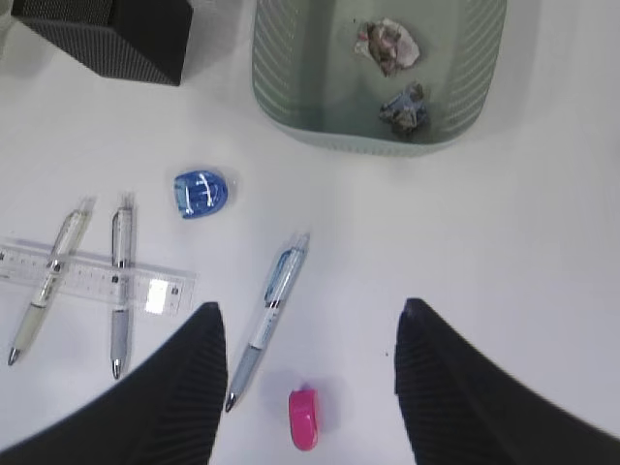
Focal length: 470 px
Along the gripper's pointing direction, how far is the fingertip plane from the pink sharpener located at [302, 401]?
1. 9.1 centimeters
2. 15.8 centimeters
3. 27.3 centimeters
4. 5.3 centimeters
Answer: 2. 15.8 centimeters
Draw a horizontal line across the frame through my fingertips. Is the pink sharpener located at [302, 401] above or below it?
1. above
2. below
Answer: 2. below
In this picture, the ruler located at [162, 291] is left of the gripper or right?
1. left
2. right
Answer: 1. left
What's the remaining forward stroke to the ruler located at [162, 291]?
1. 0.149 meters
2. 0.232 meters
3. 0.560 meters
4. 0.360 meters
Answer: 2. 0.232 meters
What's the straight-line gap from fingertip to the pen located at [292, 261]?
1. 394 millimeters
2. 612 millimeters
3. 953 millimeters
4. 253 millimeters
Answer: 4. 253 millimeters
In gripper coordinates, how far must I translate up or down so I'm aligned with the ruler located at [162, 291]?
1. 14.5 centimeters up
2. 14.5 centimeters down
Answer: 2. 14.5 centimeters down
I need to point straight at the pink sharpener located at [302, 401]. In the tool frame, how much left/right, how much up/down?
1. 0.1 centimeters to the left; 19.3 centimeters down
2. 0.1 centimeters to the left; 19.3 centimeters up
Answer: 1. 0.1 centimeters to the left; 19.3 centimeters down
